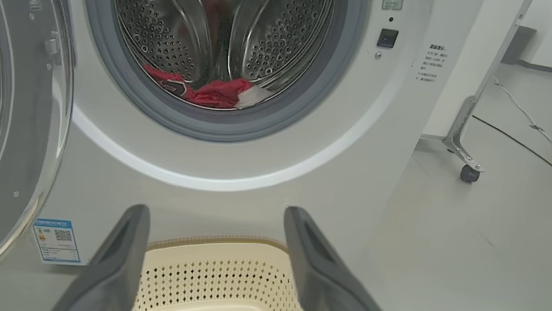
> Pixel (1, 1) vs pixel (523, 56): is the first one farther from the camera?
no
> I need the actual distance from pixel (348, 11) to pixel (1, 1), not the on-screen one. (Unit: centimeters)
Close to 34.2 cm.
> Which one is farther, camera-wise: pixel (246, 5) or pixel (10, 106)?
The more distant is pixel (246, 5).
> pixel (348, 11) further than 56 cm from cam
no
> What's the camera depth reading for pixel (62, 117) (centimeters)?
That's 25.0 cm.
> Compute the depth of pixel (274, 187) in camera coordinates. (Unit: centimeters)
Maybe 50.6 cm.
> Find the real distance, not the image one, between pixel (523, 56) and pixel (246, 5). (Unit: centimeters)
308.0 cm
